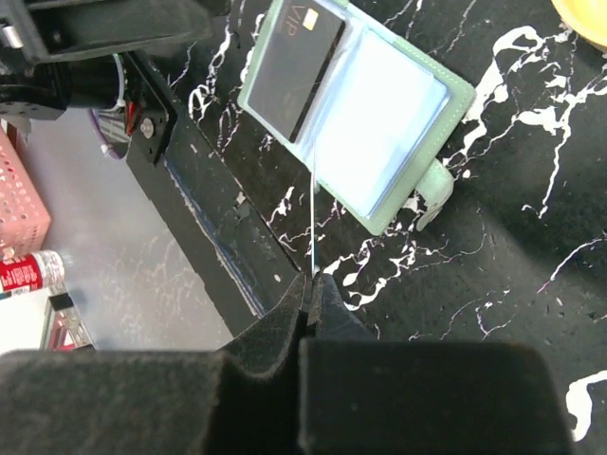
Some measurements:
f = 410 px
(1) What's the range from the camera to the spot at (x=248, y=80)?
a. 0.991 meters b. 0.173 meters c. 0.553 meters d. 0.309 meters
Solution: d
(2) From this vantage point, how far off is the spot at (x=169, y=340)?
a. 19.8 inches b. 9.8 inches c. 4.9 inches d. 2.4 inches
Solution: a
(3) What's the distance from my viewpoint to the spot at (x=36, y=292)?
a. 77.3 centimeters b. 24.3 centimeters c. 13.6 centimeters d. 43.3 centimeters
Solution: a
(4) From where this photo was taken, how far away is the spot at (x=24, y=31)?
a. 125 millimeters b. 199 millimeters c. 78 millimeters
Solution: b
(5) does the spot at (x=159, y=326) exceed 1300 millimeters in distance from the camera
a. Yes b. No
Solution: b
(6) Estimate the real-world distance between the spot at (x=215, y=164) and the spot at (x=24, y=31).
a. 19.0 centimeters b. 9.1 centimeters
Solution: a
